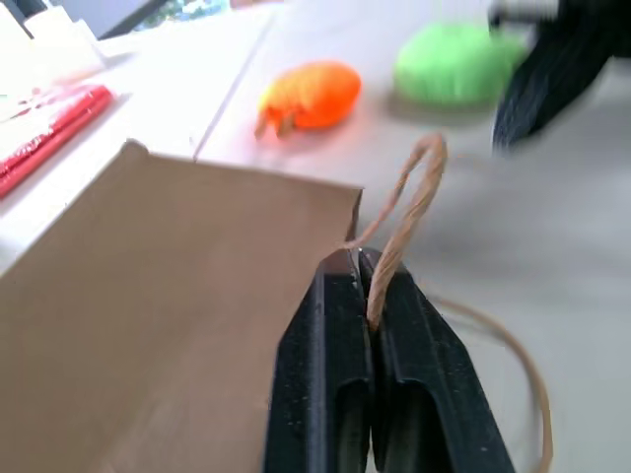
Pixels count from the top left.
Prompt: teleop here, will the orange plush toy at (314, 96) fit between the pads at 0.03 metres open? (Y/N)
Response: N

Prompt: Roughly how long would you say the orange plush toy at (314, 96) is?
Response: Approx. 0.083 metres

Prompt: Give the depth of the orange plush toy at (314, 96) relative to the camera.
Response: Approx. 0.298 metres

